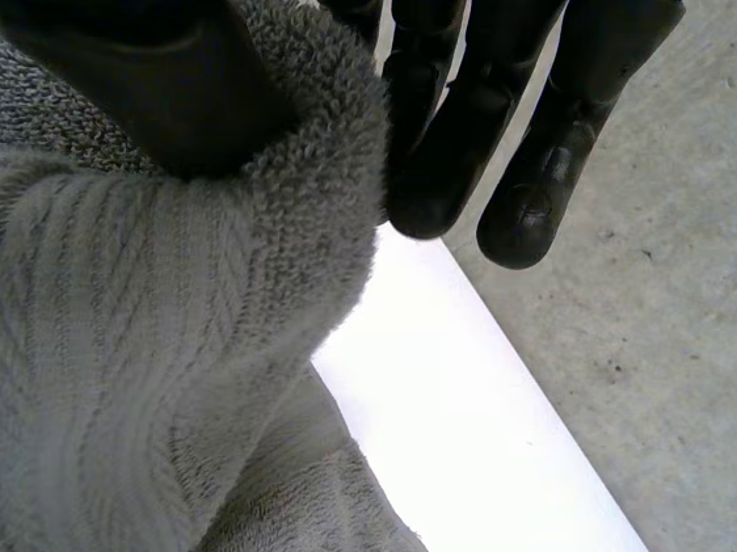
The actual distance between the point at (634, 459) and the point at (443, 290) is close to 0.246 m.
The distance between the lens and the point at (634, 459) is 0.509 m.
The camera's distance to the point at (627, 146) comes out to 0.527 m.
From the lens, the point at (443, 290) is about 0.535 m away.
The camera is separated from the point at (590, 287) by 0.540 m.
